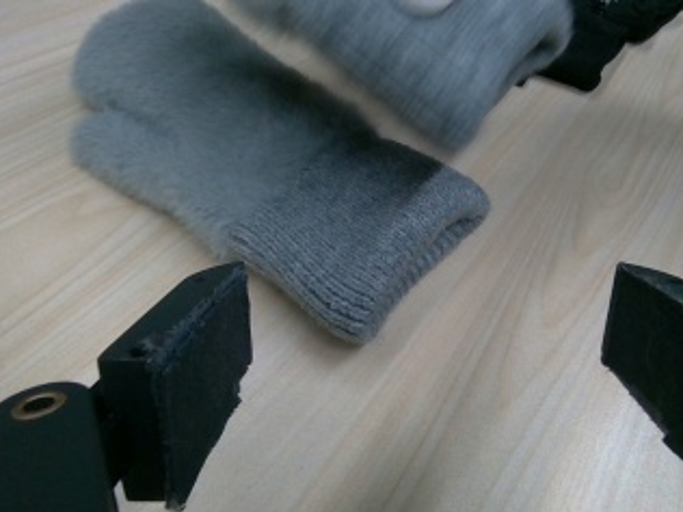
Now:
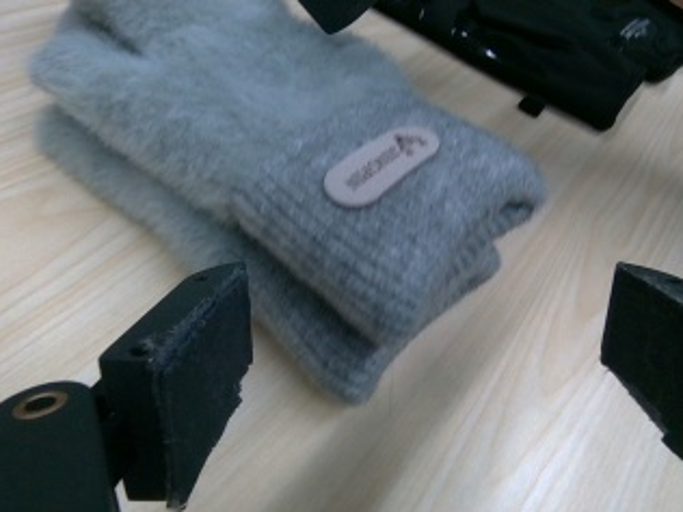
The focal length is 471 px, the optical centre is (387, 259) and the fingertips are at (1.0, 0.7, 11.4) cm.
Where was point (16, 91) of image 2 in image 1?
[49, 119]
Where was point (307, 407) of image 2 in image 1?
[324, 352]
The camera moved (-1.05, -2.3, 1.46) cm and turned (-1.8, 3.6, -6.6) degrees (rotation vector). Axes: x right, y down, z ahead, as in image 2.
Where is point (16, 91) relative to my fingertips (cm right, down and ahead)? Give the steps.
In image 1: (49, 119)
Lens distortion: small
Without the rotation = (49, 119) rotated by (1.8, -3.6, 6.6) degrees = (18, 53)
Shift in y = 53 - 91 = -38 px
Pixels from centre = 53 - 259 = -206 px
Depth = (focal length · move down - pixels from centre · move ahead) / shift = (471 · (-2.3) - (-206) · 1.46) / (-38) = (-1083.3 - (-300.76)) / (-38) = -782.54 / (-38) = 20.6 cm
Right of the camera ≈ -16.4 cm
Down from the camera ≈ -7.4 cm
From the fingertips = (right, down, depth) - fingertips = (-16.4, -7.4, 20.6) - (1.0, 0.7, 11.4) = (-17.4, -8.1, 9.2) cm
Is that point where the fingertips would close? no
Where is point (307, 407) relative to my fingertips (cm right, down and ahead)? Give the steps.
In image 1: (324, 352)
Lens distortion: small
Without the rotation = (324, 352) rotated by (1.8, -3.6, 6.6) degrees = (285, 328)
Shift in y = 328 - 407 = -79 px
Pixels from centre = 328 - 259 = 69 px
Depth = (focal length · move down - pixels from centre · move ahead) / shift = (471 · (-2.3) - 69 · 1.46) / (-79) = (-1083.3 - 100.74) / (-79) = -1184.04 / (-79) = 15.0 cm
Right of the camera = (x - centre x) · depth / focal length = (307 - 387) · 15.0 / 471 = -2.5 cm
Down from the camera = (y - centre y) · depth / focal length = (407 - 259) · 15.0 / 471 = 4.7 cm
From the fingertips = (right, down, depth) - fingertips = (-2.5, 4.7, 15.0) - (1.0, 0.7, 11.4) = (-3.5, 4.0, 3.6) cm
Is that point where the fingertips would close? no
